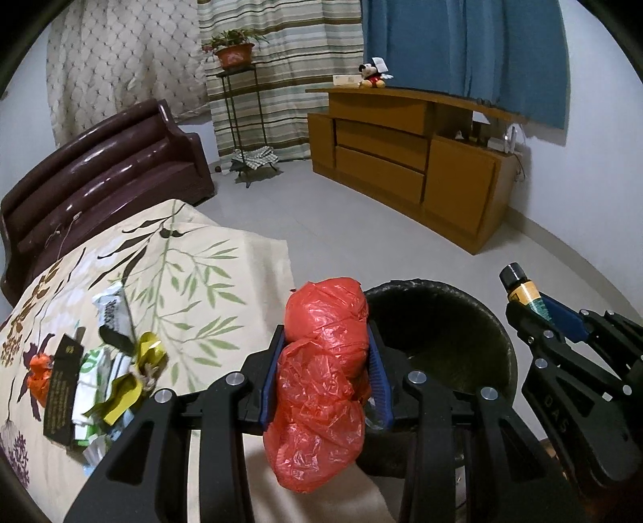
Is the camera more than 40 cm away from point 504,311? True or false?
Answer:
True.
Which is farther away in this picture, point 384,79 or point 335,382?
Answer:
Point 384,79 is farther.
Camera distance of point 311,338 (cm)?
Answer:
Point 311,338 sits about 9.4 cm away.
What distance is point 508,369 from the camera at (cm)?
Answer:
Maybe 20.5 cm.
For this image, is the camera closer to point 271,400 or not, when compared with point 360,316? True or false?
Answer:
True.
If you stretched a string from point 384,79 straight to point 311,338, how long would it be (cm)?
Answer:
149.9 cm
